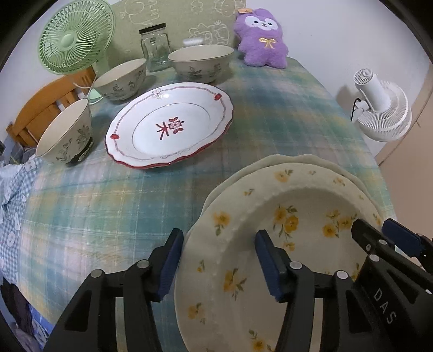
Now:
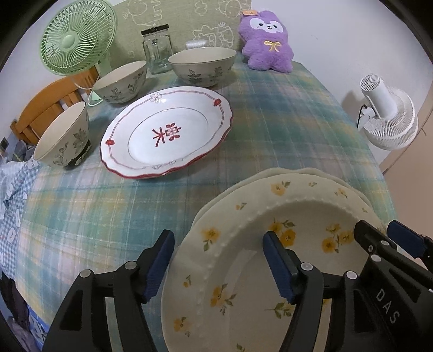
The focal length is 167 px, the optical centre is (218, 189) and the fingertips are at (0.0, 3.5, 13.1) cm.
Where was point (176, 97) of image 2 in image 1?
[178, 92]
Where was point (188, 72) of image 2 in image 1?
[188, 69]
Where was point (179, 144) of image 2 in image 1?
[184, 136]
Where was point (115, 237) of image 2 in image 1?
[123, 227]
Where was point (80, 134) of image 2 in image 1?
[84, 130]
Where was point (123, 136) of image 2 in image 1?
[127, 130]
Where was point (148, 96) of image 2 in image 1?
[150, 92]
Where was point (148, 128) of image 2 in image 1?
[152, 123]
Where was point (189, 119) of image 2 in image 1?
[191, 113]
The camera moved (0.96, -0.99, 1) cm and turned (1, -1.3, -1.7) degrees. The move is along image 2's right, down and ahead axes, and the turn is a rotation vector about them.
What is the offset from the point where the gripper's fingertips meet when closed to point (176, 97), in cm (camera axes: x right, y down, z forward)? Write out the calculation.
Same point in image 1: (178, 92)
Lens distortion: too large to triangulate
Estimated depth ≈ 22.7 cm
Right of the camera ≈ -6.5 cm
Down from the camera ≈ -14.4 cm
From the fingertips = (right, down, depth) - fingertips = (-6.5, -14.4, 22.7) - (0.0, 3.5, 13.1) = (-6.5, -17.9, 9.6) cm
Between the fingers? no
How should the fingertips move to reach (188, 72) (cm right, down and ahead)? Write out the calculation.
Same point in image 1: (188, 69)
Lens distortion: too large to triangulate
Estimated depth ≈ 21.8 cm
Right of the camera ≈ -4.8 cm
Down from the camera ≈ -18.9 cm
From the fingertips = (right, down, depth) - fingertips = (-4.8, -18.9, 21.8) - (0.0, 3.5, 13.1) = (-4.8, -22.4, 8.7) cm
Between the fingers? no
